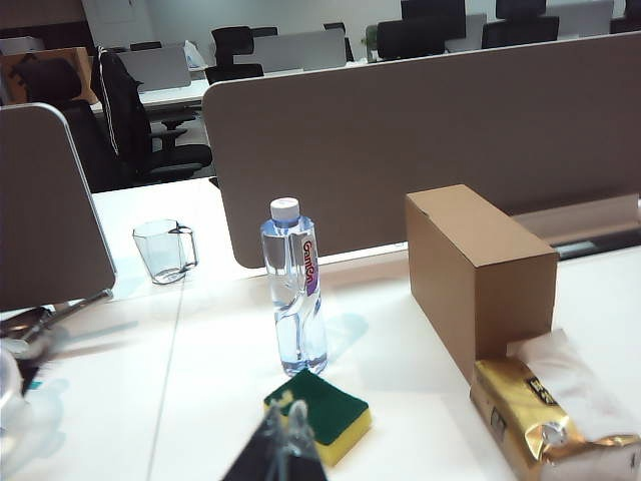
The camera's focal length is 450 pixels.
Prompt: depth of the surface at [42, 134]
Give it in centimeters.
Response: Maybe 66.3 cm.

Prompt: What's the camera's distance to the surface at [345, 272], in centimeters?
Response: I'd say 83.2 cm.

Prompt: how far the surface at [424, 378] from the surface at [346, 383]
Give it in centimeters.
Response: Straight line: 9.8 cm.

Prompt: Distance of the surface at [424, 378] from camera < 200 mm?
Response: No

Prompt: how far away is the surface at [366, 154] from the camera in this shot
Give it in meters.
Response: I'd estimate 0.776 m.

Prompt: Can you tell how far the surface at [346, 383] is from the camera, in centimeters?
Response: Roughly 57.5 cm from the viewpoint.

